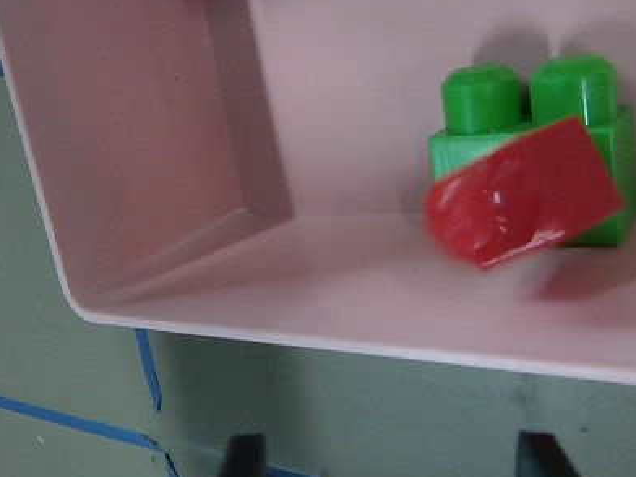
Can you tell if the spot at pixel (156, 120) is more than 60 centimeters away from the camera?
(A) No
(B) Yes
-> A
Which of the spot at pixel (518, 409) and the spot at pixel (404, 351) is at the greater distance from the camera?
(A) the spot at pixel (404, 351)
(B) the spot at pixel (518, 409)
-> B
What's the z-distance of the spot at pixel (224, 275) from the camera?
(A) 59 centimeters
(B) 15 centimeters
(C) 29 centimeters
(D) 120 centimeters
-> C
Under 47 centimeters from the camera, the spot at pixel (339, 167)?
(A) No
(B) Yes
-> B
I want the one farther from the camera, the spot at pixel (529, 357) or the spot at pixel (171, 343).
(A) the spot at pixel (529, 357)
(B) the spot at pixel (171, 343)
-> B
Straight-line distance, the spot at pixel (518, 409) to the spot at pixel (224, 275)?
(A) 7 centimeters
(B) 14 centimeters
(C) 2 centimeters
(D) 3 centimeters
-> B
